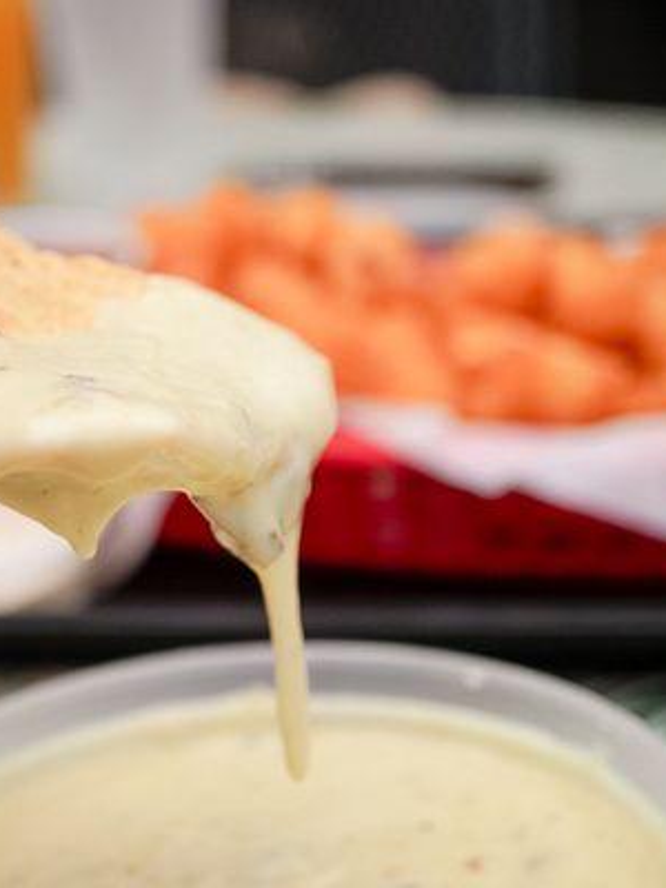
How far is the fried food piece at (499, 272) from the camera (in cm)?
38.5
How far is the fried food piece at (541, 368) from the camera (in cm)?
32.5
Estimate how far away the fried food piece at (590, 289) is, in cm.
37.1
